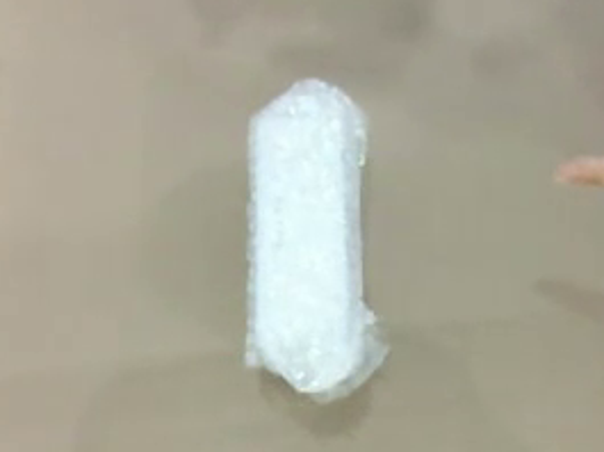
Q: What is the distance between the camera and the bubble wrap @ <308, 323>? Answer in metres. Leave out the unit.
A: 0.414
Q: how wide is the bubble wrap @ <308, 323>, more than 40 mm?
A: Yep.
